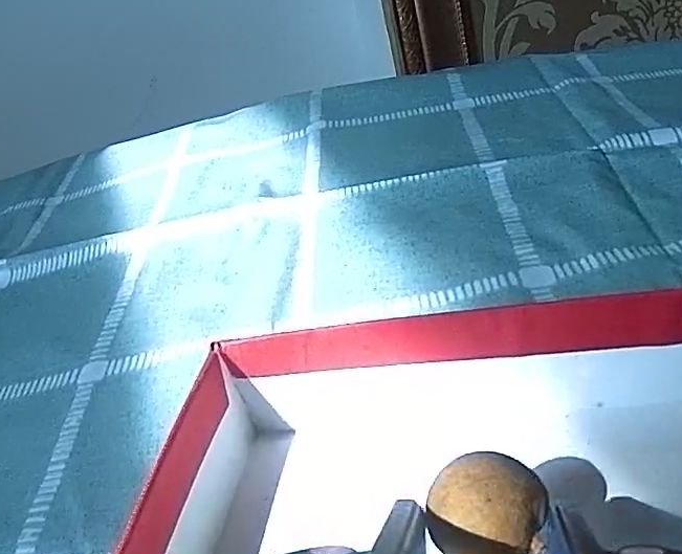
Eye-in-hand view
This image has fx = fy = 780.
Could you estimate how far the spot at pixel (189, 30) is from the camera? 73.6 centimetres.
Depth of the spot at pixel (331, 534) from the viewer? 19.9 centimetres.
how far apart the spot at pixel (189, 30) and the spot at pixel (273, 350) 58.6 centimetres.
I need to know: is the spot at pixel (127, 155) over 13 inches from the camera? Yes.
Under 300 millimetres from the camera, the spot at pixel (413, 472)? Yes.
